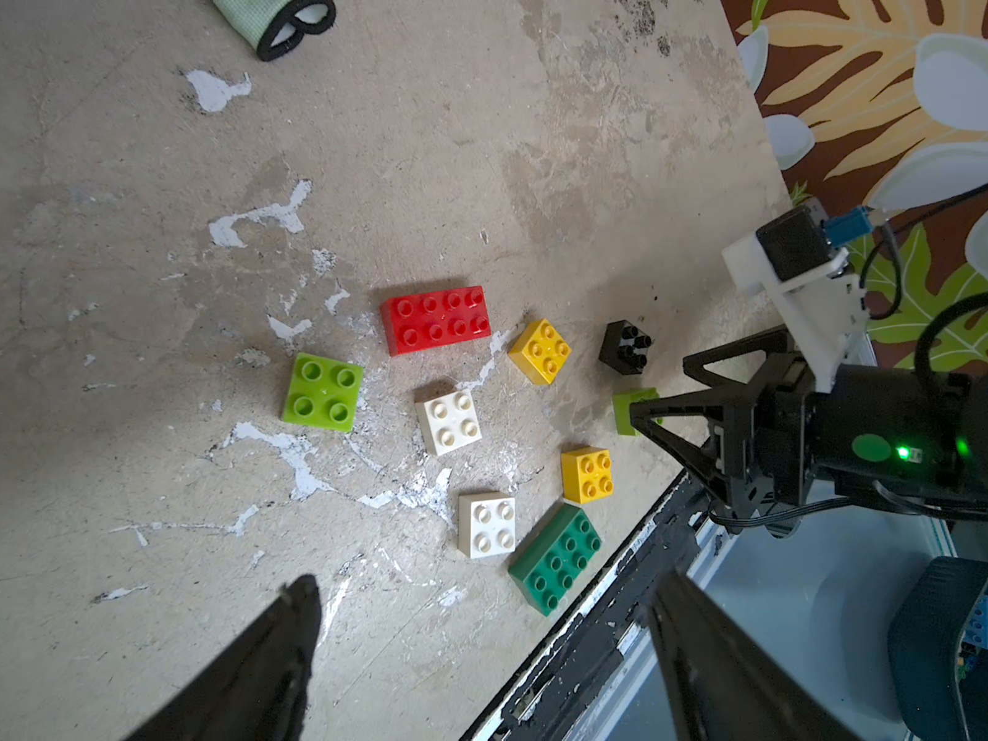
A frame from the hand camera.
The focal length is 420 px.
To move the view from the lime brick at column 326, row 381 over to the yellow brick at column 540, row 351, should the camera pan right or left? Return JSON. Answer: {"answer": "right"}
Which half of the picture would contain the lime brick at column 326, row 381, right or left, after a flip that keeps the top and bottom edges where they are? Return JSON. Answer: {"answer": "right"}
